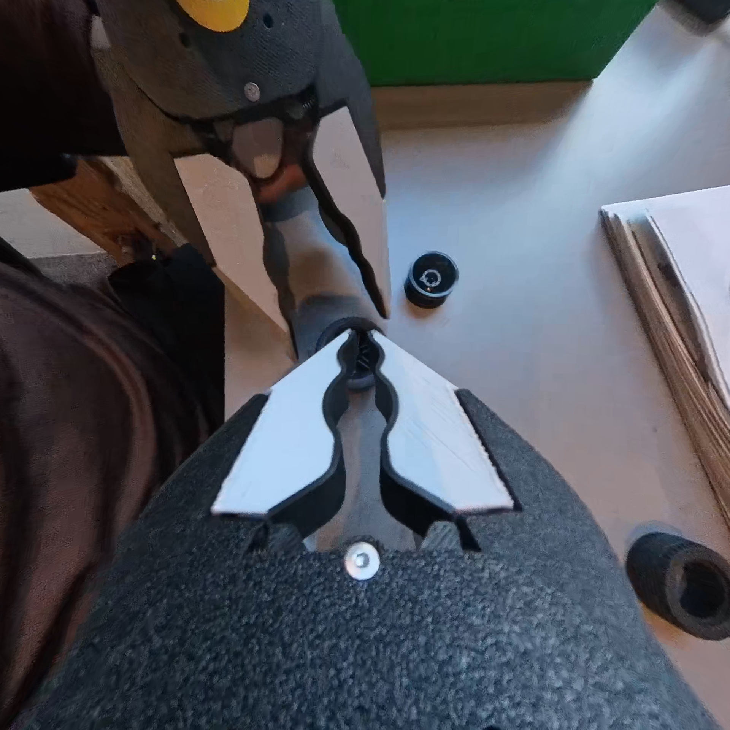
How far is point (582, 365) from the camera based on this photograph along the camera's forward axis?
199 millimetres

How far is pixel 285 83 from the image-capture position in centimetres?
11.9

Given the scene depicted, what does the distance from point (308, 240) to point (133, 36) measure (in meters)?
0.12

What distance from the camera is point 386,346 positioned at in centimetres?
12.1

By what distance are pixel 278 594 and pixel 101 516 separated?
7.67 inches

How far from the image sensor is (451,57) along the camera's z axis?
0.22 m

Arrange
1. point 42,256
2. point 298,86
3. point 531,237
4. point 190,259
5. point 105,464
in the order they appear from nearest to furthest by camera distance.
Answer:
point 298,86 → point 105,464 → point 531,237 → point 190,259 → point 42,256

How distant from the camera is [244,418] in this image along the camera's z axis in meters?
0.09

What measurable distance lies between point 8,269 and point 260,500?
0.961ft

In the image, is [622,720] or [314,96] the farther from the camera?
[314,96]

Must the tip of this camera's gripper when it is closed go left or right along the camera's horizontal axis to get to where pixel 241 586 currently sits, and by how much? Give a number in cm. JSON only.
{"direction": "left", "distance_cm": 1.9}

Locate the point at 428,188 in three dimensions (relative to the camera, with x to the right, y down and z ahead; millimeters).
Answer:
(47, -129, 224)

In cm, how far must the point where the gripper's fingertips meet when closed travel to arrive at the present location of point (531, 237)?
15.5

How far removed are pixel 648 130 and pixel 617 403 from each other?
0.727 feet

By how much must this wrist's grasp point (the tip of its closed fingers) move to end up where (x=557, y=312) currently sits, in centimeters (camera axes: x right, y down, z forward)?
(13.0, -2.2, 5.4)

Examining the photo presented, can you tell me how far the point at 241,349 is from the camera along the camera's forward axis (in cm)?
19.5

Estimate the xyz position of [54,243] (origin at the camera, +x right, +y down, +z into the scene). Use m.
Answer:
(-0.981, -0.383, 0.968)

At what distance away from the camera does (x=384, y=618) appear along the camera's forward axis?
45 millimetres

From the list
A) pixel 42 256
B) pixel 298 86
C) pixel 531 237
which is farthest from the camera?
pixel 42 256

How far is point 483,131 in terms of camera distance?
23.5 centimetres

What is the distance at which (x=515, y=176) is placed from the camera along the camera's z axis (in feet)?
0.75

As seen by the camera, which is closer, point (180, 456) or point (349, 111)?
point (349, 111)

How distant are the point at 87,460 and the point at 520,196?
0.33m

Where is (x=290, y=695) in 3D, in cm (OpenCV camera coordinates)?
(-0.9, 4.1, 3.8)

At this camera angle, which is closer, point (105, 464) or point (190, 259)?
point (105, 464)

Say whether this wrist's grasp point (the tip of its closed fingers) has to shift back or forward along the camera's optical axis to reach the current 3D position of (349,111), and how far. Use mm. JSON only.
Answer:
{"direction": "back", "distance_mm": 18}

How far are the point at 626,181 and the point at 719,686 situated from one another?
316mm
